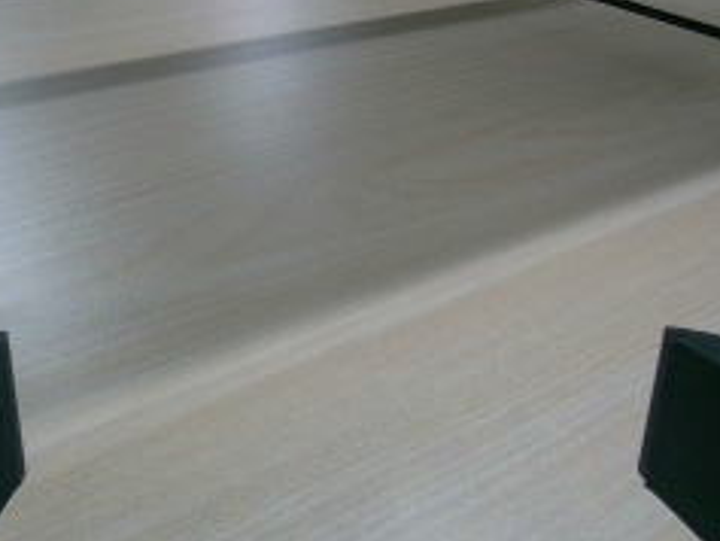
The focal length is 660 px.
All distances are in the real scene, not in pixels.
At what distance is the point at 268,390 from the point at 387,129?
207mm

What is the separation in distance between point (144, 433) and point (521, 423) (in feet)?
0.380

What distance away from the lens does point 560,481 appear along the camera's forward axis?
0.194 meters

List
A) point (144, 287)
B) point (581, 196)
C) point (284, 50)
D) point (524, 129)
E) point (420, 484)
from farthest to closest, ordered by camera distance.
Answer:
point (284, 50) → point (524, 129) → point (581, 196) → point (144, 287) → point (420, 484)

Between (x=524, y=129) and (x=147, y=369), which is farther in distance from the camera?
(x=524, y=129)

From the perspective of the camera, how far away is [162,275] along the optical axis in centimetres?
25.2

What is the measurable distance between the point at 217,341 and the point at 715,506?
6.51 inches

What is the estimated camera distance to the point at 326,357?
225mm

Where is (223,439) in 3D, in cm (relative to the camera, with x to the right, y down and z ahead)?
(-4.1, 5.0, 19.2)

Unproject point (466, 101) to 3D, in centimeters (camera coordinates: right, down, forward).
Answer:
(6.2, -10.1, 41.4)

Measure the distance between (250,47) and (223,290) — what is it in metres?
0.277

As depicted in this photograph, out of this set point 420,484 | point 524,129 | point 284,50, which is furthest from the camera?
point 284,50

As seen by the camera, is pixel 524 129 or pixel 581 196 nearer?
pixel 581 196

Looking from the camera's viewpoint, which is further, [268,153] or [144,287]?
[268,153]

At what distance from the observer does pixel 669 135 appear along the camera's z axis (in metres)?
0.397

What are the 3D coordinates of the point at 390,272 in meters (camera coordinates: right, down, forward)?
(0.011, 0.001, 0.267)

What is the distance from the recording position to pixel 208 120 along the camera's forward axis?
14.46 inches

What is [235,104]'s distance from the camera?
1.271 feet

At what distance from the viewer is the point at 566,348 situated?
0.241 m

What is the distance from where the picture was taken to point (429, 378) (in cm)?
22.1

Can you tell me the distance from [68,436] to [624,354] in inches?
7.39

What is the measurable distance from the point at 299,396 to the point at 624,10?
0.528 m

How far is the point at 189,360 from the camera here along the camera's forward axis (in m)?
0.216
